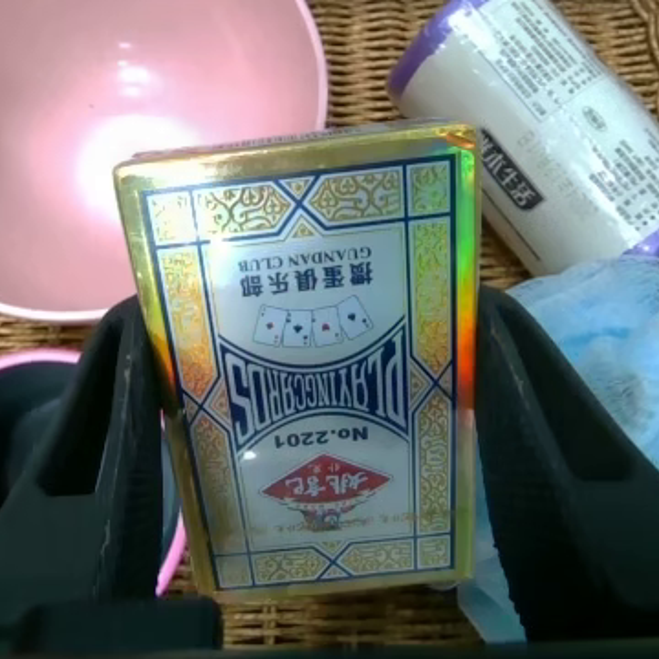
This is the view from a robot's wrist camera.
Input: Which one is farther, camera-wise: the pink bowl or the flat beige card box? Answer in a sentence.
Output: Seen from the camera, of the pink bowl and the flat beige card box the further one is the pink bowl.
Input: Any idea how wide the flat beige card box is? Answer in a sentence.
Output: The flat beige card box is roughly 6.0 cm across.
